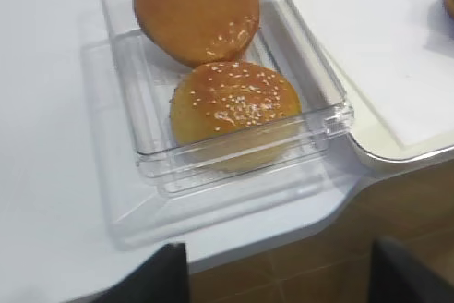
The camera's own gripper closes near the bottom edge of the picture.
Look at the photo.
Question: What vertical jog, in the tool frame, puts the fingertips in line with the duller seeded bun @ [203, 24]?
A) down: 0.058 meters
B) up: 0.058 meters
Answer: B

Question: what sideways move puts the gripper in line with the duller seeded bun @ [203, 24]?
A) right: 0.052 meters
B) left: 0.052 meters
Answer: B

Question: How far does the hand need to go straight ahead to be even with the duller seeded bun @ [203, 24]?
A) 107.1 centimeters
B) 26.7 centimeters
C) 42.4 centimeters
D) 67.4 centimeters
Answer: B

